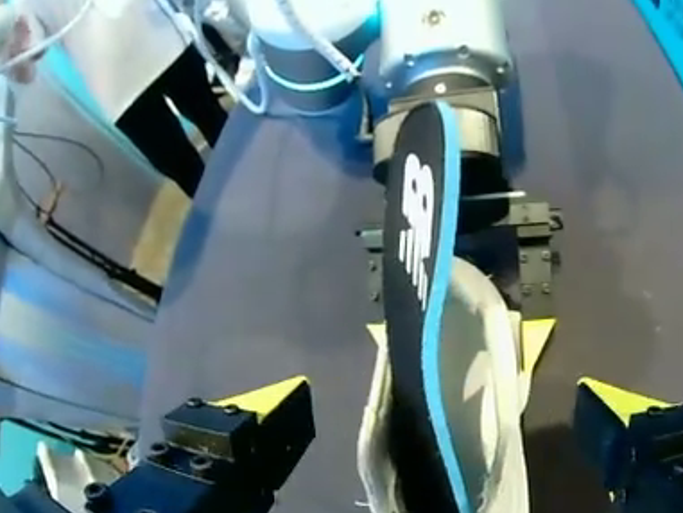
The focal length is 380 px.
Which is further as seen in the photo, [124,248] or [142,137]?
[124,248]

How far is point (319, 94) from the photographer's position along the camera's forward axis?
341 millimetres

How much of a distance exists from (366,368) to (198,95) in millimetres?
1306

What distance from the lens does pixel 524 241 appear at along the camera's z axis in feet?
0.69

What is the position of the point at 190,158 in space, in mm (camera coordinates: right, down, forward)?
(-579, -347, 1304)

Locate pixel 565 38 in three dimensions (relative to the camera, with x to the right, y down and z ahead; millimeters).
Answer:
(251, -267, 339)

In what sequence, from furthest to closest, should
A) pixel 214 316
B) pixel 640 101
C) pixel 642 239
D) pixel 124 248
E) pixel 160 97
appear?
pixel 124 248 → pixel 160 97 → pixel 214 316 → pixel 640 101 → pixel 642 239

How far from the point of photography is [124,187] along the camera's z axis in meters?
2.12

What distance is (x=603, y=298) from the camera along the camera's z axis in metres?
0.22

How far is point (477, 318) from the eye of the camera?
0.18 meters

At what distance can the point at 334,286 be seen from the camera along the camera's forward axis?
34.2cm

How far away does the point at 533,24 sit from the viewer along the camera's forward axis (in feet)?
1.22

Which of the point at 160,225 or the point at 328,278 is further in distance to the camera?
the point at 160,225

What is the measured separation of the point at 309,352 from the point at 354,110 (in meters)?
0.29

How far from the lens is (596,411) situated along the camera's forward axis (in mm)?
77

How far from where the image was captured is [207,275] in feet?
1.46

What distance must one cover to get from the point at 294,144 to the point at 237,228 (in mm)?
126

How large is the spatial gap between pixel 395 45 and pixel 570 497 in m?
0.33

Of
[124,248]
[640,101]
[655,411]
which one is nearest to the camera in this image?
[655,411]

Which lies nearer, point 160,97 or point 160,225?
point 160,97

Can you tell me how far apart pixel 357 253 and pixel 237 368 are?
16.8cm

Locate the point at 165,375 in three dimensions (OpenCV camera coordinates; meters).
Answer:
(-0.225, 0.142, 0.416)

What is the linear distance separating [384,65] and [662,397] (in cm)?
30.1
